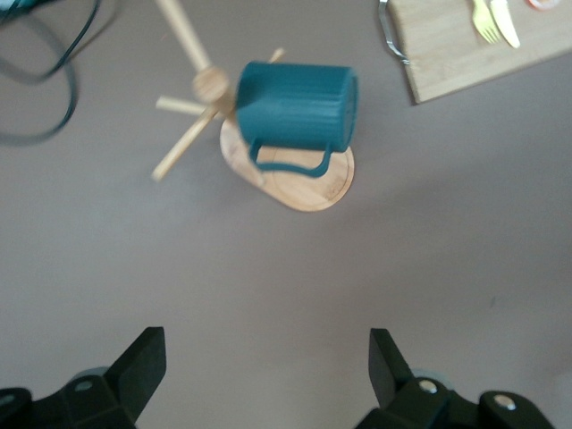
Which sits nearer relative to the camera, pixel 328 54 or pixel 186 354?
pixel 328 54

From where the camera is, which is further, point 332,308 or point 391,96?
point 332,308

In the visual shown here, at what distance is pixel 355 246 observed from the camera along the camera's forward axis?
0.57 m

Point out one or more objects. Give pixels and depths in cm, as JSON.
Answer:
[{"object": "cup", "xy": [297, 105], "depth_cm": 29.6}]

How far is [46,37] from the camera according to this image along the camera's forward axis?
51.5 cm

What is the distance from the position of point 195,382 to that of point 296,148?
0.47 metres

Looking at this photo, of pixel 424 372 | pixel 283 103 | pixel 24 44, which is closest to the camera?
pixel 283 103

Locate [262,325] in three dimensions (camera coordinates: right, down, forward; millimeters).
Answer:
(-45, 182, 585)

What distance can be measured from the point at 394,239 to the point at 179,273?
0.36m

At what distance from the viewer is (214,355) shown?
0.59 m

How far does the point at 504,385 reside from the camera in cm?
61.3

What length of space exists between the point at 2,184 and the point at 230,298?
0.40 m

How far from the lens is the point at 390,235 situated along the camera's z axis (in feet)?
1.88

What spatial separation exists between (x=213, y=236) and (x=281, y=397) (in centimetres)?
30.7

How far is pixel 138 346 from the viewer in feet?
0.43

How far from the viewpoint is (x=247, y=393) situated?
1.970ft

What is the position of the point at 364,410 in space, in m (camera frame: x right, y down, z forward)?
(0.134, 0.342, 0.612)

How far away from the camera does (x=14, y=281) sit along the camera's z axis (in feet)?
1.83
